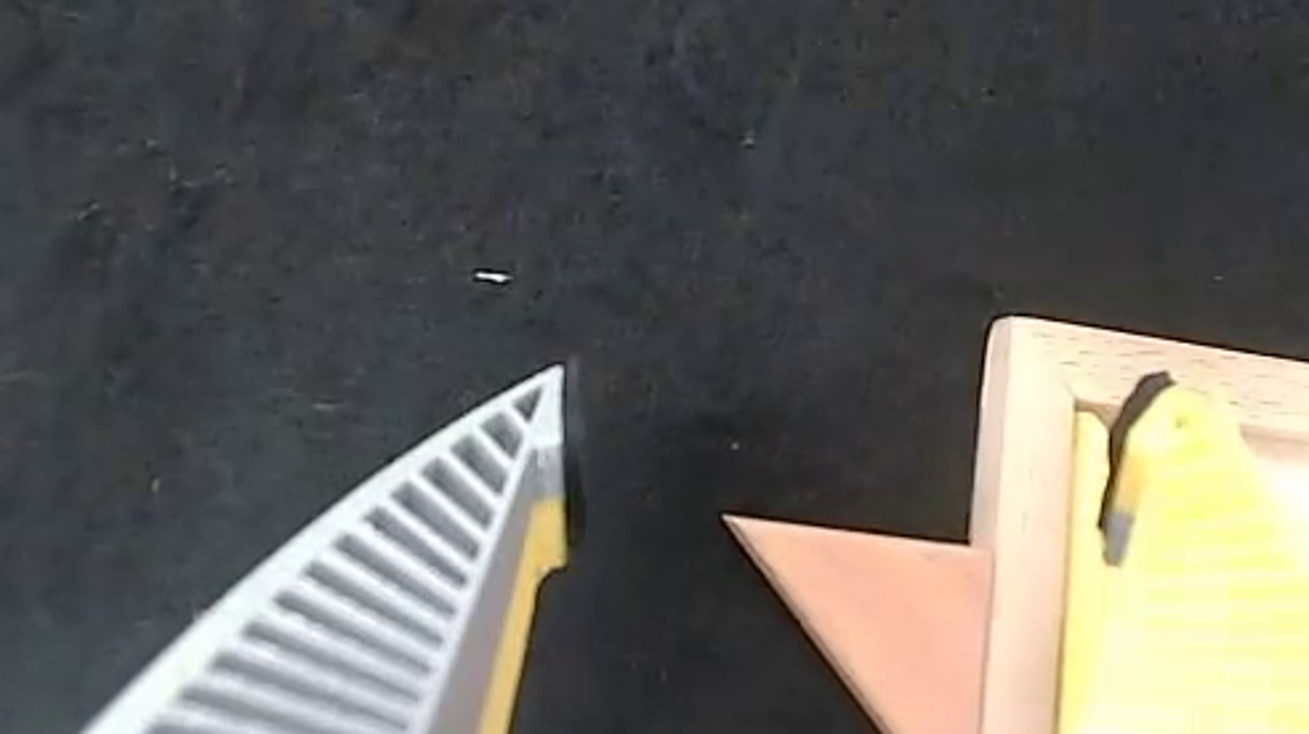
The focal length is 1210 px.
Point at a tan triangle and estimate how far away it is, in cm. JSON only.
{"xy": [895, 607], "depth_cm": 15.5}
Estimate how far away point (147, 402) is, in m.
0.15
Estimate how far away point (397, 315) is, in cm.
15.8
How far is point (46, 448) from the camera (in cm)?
14.9
